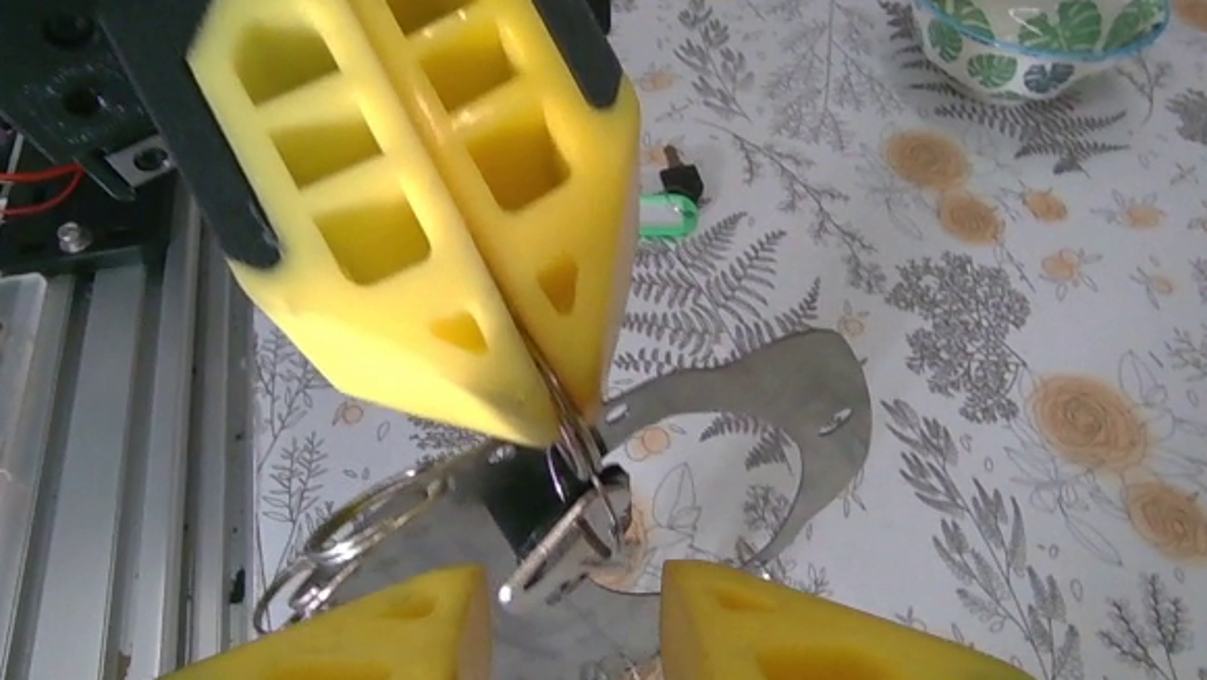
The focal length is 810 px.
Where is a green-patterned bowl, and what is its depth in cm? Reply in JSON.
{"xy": [1025, 11], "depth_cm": 44.2}
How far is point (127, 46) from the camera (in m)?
0.09
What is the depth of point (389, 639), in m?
0.07
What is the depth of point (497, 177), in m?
0.10
